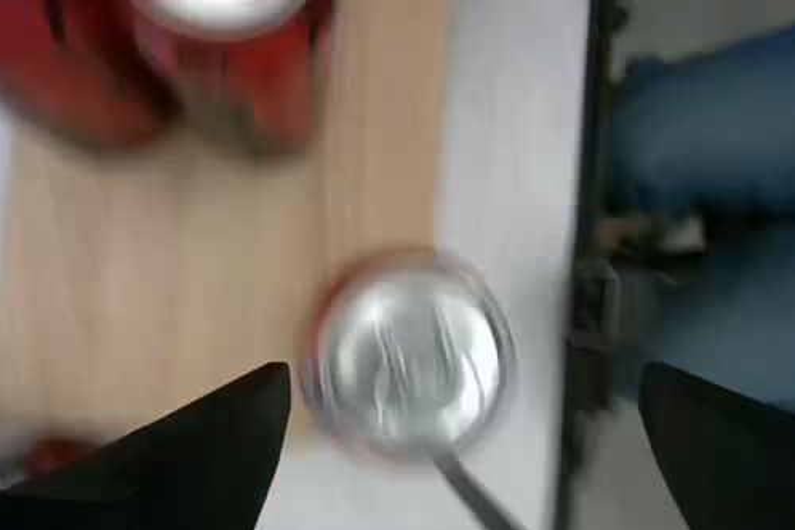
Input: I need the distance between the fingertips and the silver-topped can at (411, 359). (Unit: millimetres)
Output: 140
